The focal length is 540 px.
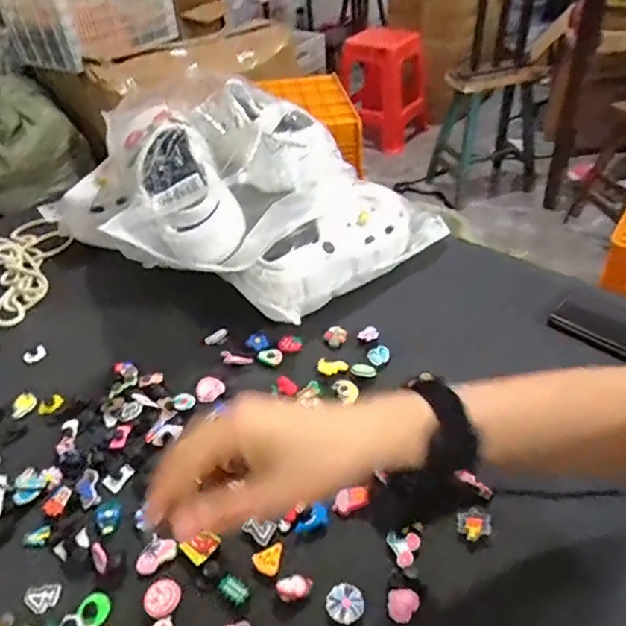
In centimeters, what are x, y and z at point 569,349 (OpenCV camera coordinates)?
(31.0, 4.5, 65.1)

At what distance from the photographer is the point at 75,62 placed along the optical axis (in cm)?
224.3

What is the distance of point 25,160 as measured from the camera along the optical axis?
7.193ft

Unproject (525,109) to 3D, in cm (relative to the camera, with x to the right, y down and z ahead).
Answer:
(86.2, -82.6, 219.3)

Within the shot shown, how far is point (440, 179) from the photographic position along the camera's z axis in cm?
243.1

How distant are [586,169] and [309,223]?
2.01 m

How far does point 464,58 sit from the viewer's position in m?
2.13

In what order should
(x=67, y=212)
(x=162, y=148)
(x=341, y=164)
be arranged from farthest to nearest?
1. (x=67, y=212)
2. (x=341, y=164)
3. (x=162, y=148)

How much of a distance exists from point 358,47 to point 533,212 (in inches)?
45.80

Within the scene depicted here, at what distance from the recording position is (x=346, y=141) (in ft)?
4.75

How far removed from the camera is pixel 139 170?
0.61 m

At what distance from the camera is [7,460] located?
0.52 m

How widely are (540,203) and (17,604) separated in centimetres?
210.1

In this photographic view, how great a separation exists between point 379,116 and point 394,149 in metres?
0.28

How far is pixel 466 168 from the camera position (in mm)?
2306

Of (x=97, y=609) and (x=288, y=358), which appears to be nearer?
(x=97, y=609)

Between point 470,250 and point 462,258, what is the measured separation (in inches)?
0.61

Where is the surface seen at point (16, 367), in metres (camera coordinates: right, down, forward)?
(-0.338, 0.062, 0.614)

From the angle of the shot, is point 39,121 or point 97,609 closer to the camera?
point 97,609

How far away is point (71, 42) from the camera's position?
7.164ft

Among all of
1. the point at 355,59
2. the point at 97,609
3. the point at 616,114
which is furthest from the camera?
the point at 355,59

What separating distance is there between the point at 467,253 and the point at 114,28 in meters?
2.26

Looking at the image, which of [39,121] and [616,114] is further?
[39,121]
